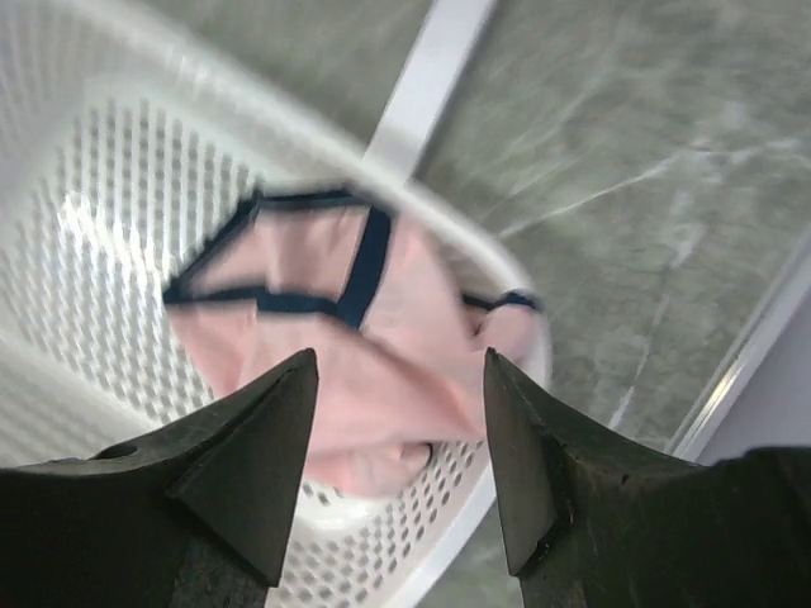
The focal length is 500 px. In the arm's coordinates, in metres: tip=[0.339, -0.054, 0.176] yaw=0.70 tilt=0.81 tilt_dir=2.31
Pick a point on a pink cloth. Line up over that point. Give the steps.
Pink cloth: at (401, 376)
Going straight down, the gripper lands at: (412, 328)
Gap right in the picture ≈ -0.006 m
Gap up in the picture ≈ -0.024 m
Picture right, in the arm's axes = (cos(yaw), sin(yaw)) = (cos(0.70), sin(0.70)) = (0.765, 0.644)
Picture up, in the arm's axes = (-sin(yaw), cos(yaw)) = (-0.644, 0.765)
Move = gap right × picture right + gap up × picture up = -0.006 × (0.765, 0.644) + (-0.024) × (-0.644, 0.765) = (0.011, -0.022) m
Target = tip + move = (0.339, -0.054) + (0.011, -0.022) = (0.350, -0.076) m
Distance to move = √(0.011² + (-0.022)²) = 0.025 m
Lined up already (within 0.02 m)? 0.025 ≥ 0.02, so no
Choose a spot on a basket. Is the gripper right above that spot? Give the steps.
Basket: at (136, 133)
Going straight down, the gripper lands at: (412, 328)
Gap right in the picture ≈ -0.181 m
Gap up in the picture ≈ 0.114 m
Picture right, in the arm's axes = (cos(yaw), sin(yaw)) = (cos(0.70), sin(0.70)) = (0.765, 0.644)
Picture up, in the arm's axes = (-sin(yaw), cos(yaw)) = (-0.644, 0.765)
Move = gap right × picture right + gap up × picture up = -0.181 × (0.765, 0.644) + 0.114 × (-0.644, 0.765) = (-0.212, -0.029) m
Target = tip + move = (0.339, -0.054) + (-0.212, -0.029) = (0.127, -0.083) m
Distance to move = √((-0.212)² + (-0.029)²) = 0.214 m
Lined up (within 0.02 m)? 0.214 ≥ 0.02, so no
